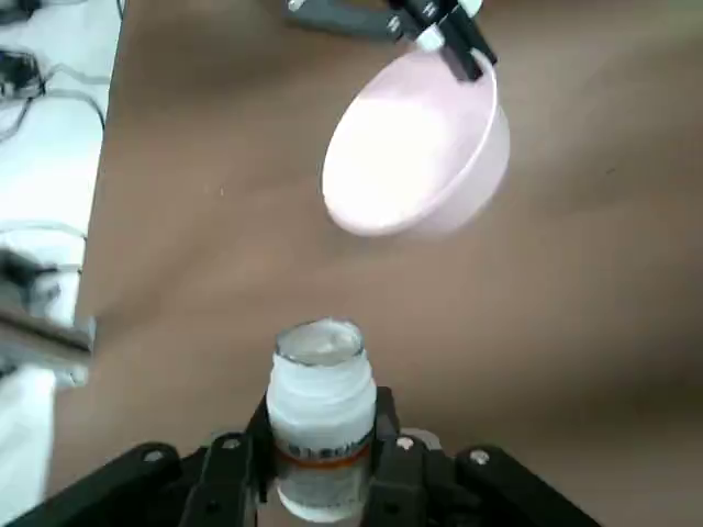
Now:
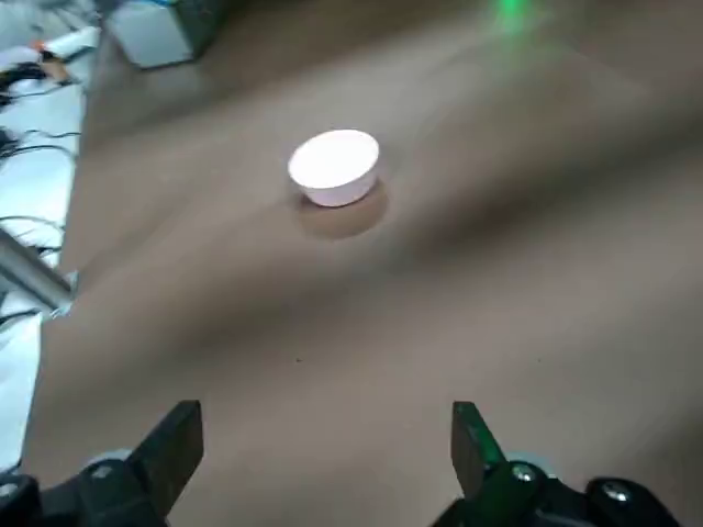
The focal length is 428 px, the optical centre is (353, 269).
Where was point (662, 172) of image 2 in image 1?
out of view
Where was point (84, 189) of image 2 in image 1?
[112, 181]
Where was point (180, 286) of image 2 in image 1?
[211, 380]
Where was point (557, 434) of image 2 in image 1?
out of view
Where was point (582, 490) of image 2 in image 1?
on the gripper
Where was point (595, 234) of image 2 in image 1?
out of view
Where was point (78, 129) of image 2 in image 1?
[112, 77]
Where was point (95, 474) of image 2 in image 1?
on the gripper
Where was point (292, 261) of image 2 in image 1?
hidden
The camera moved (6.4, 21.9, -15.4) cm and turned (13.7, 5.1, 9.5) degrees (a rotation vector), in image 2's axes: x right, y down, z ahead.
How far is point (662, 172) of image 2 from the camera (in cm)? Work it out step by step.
Same point in image 1: out of view, so can't triangulate
Depth ≈ 48.4 cm
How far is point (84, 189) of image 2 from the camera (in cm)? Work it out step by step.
Same point in image 1: (112, 181)
Lens distortion: small
Corrected for the turn = (112, 181) rotated by (-13.7, -5.1, -9.5) degrees = (58, 328)
Shift in y = 328 − 189 = 139 px
Pixels from centre = 328 − 269 = 59 px
Depth = (focal length × move down − pixels from centre × move ahead) / shift = (428 × 21.9 − 59 × (-15.4)) / 139 = (9373.2 − (-908.6)) / 139 = 10281.8 / 139 = 74.0 cm
